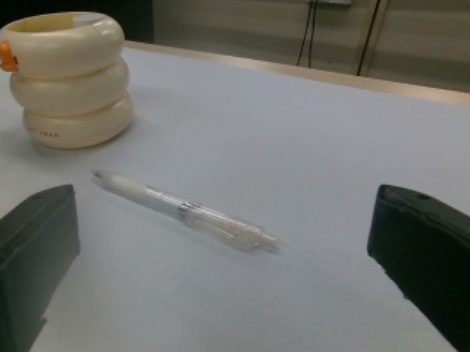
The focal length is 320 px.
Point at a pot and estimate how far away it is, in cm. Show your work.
Pixel: (68, 79)
Edge pixels: (11, 87), (127, 73)
Apparent size = sqrt((127 - 11)^2 + (87 - 73)^2) = 117 px
Real size: about 9.3 cm
Depth = focal length * real size / apparent size = 320 * 9.3 / 117 = 25.4 cm
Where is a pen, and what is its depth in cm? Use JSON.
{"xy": [184, 210], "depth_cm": 20.9}
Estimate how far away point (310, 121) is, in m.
0.309
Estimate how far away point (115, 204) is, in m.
0.224
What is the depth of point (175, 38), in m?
1.670
